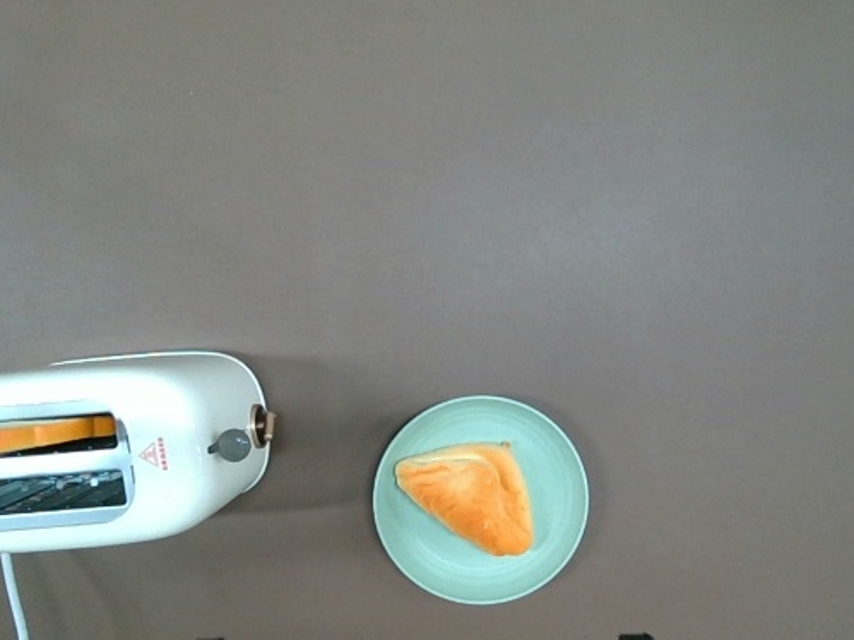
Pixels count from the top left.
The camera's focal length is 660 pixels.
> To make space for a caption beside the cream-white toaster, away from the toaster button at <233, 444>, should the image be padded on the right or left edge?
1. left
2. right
1.
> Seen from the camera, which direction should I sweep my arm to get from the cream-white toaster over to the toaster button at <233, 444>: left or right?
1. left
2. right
2.
